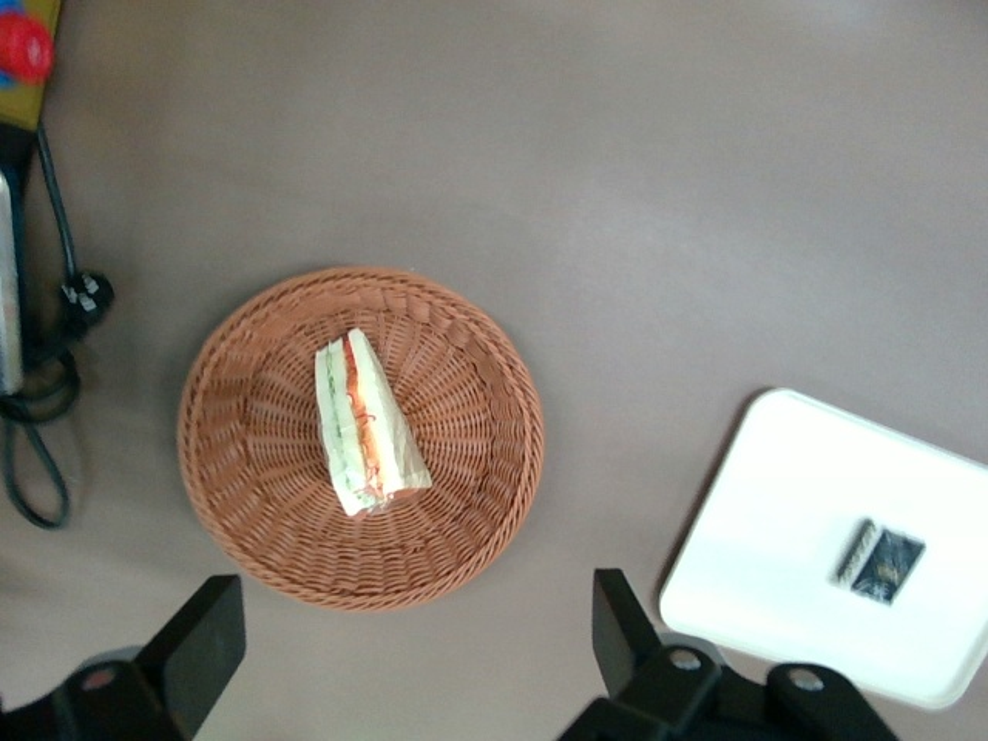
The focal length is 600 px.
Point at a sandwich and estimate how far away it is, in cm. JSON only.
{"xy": [371, 425], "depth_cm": 46.6}
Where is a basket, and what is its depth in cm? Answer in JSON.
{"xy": [249, 448], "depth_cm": 52.1}
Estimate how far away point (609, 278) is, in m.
0.532
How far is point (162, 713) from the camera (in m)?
0.084
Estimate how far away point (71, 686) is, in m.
0.097
